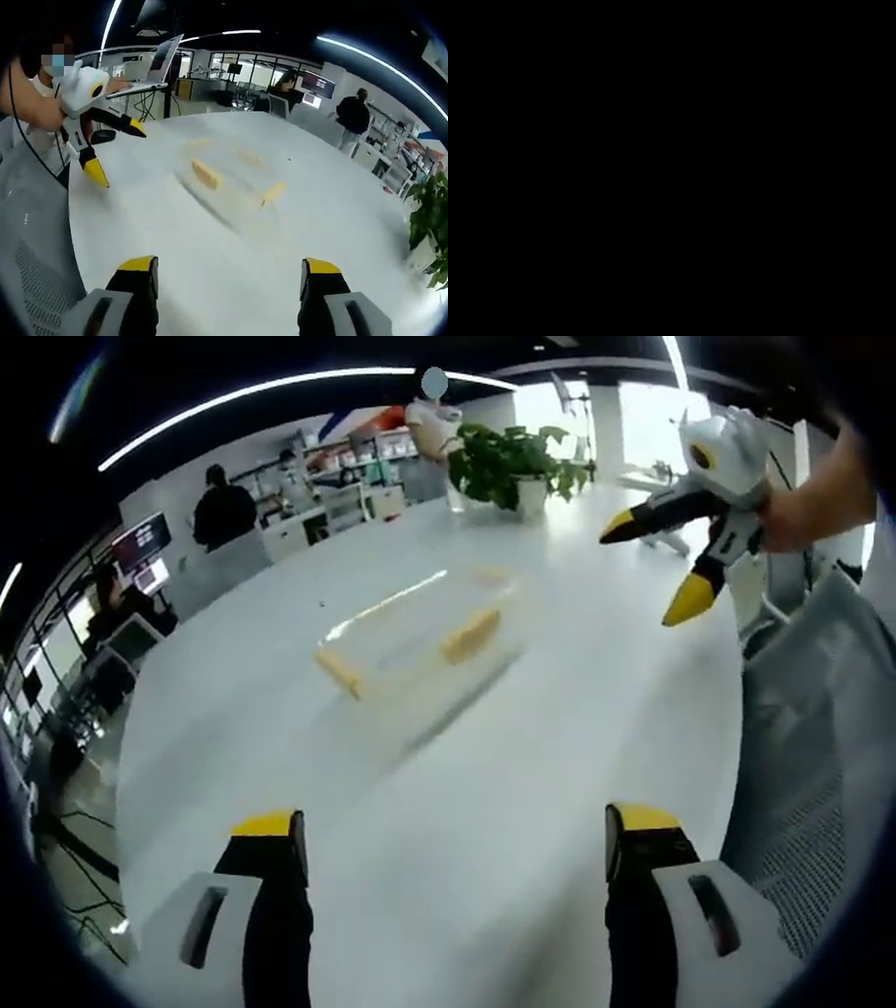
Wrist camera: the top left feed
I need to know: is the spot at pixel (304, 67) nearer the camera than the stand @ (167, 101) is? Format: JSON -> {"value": false}
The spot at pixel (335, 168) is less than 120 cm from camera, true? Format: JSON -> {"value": true}
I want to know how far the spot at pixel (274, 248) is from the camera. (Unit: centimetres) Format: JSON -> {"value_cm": 21.4}
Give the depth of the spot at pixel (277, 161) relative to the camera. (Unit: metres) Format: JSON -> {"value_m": 0.456}
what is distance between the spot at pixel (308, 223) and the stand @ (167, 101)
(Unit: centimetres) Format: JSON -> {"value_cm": 87.2}
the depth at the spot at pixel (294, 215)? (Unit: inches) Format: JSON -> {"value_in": 11.1}
